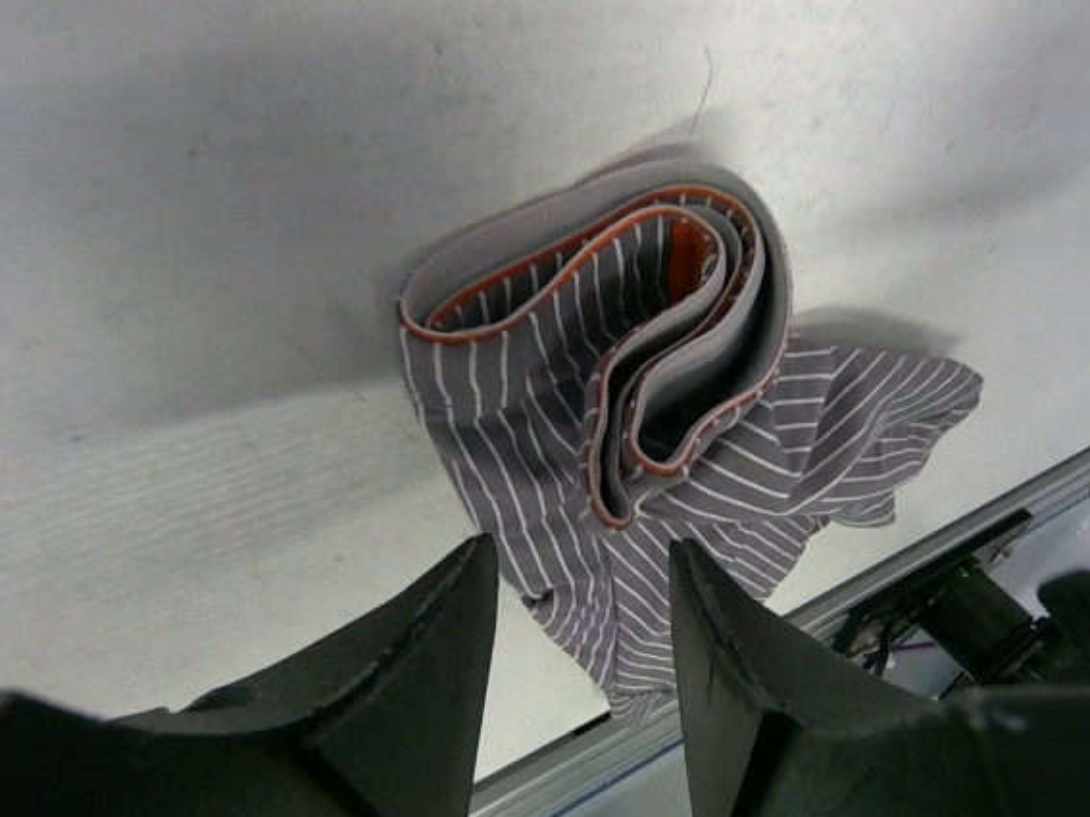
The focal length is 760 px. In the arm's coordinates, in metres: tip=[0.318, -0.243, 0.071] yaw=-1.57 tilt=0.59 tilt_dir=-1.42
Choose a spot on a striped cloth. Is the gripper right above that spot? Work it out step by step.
Striped cloth: pixel (621, 400)
Spot straight below the gripper: (484, 418)
Gap right in the image ≈ 0.019 m
Gap up in the image ≈ 0.017 m
Image right, in the arm's axes = (cos(yaw), sin(yaw)) = (cos(-1.57), sin(-1.57)) = (0.001, -1.000)
Image up, in the arm's axes = (-sin(yaw), cos(yaw)) = (1.000, 0.001)
Move = gap right * image right + gap up * image up = 0.019 * (0.001, -1.000) + 0.017 * (1.000, 0.001) = (0.017, -0.019) m
New position = tip + move = (0.318, -0.243) + (0.017, -0.019) = (0.335, -0.262) m
Distance to move = sqrt(0.017^2 + (-0.019)^2) = 0.025 m
Lined up (within 0.02 m)? 0.025 >= 0.02, so no
